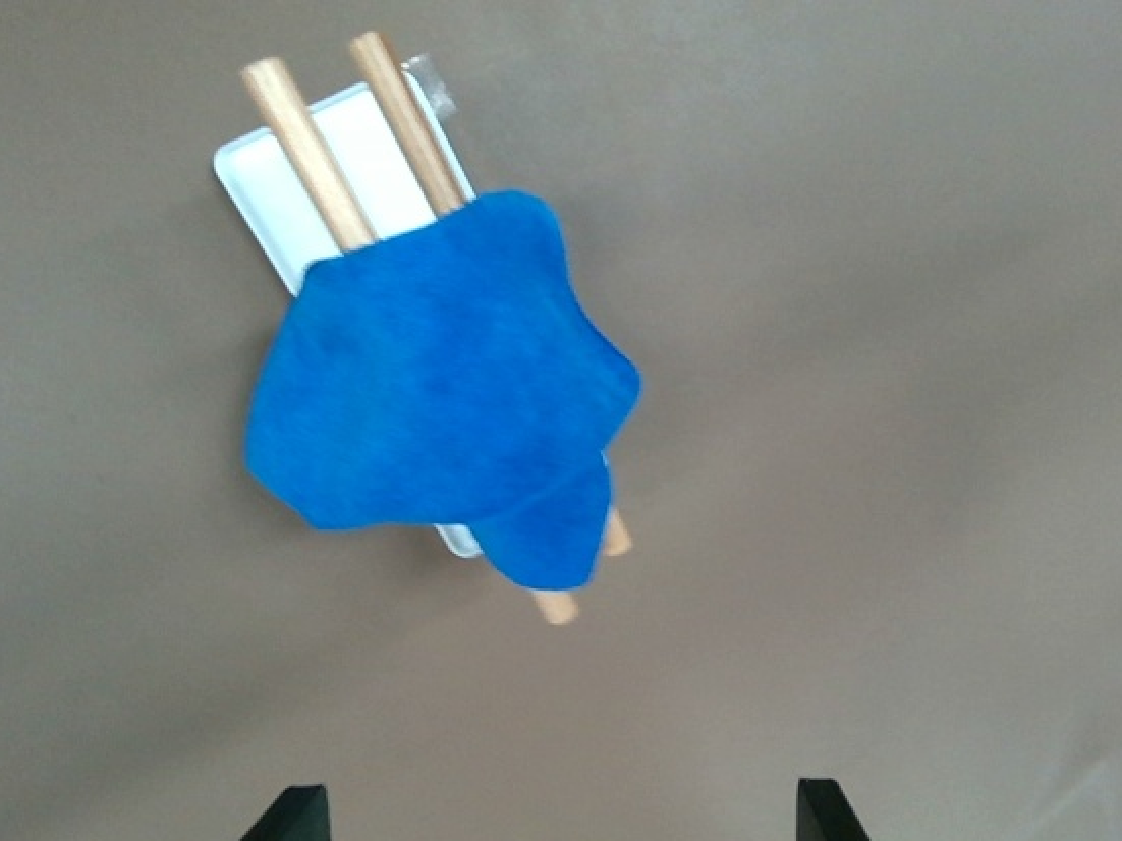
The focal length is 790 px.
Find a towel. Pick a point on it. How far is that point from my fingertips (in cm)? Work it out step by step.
Where the fingertips would meet: pixel (567, 796), depth: about 16.4 cm
Towel: pixel (440, 385), depth: about 29.7 cm
Ahead = object depth - fingertip depth = 29.7 - 16.4 = 13.3 cm
Right of the fingertips: about -5.6 cm
Down from the fingertips: about -10.4 cm
Distance = sqrt(ahead^2 + right^2 + down^2) = sqrt(13.3^2 + (-5.6)^2 + (-10.4)^2) = 17.8 cm
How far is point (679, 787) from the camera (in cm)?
56.4
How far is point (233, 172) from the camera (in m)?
0.375
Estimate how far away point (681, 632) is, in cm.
53.1
